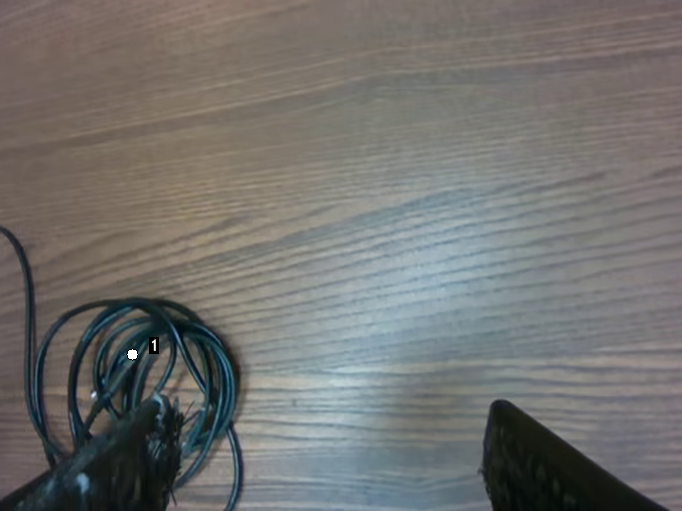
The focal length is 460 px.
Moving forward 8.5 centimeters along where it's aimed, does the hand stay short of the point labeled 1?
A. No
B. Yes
B. Yes
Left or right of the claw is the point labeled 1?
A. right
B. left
B. left
